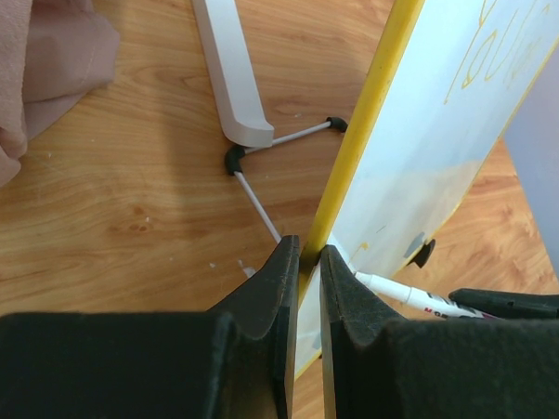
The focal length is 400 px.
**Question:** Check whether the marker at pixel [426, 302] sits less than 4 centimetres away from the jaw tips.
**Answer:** No

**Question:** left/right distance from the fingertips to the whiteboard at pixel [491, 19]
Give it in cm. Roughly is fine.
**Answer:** My estimate is 7 centimetres right.

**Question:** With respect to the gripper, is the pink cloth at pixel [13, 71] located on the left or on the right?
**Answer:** That's left.

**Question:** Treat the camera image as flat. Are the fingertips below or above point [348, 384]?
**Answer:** The fingertips appear above point [348, 384] in the camera image.

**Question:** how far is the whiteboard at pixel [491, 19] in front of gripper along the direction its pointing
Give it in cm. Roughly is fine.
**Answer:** 7 centimetres.

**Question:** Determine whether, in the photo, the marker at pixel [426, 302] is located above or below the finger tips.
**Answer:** The marker at pixel [426, 302] appears below the finger tips in the photo.

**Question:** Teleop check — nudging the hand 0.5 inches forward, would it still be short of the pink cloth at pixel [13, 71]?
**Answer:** Yes

